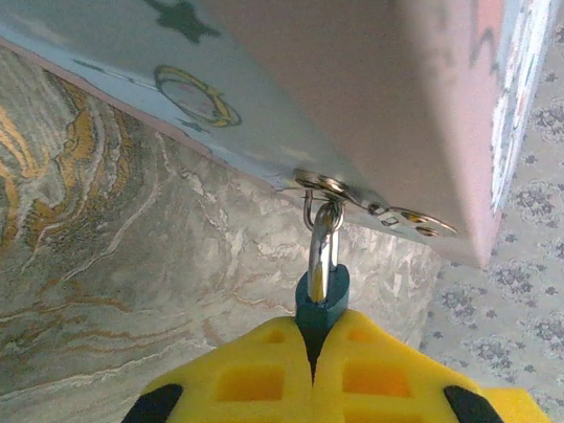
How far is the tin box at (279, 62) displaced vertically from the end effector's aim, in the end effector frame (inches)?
Estimate: 2.5 inches up.
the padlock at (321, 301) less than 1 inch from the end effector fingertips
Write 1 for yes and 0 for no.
1
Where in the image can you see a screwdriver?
I can't tell, because I don't see any screwdriver.
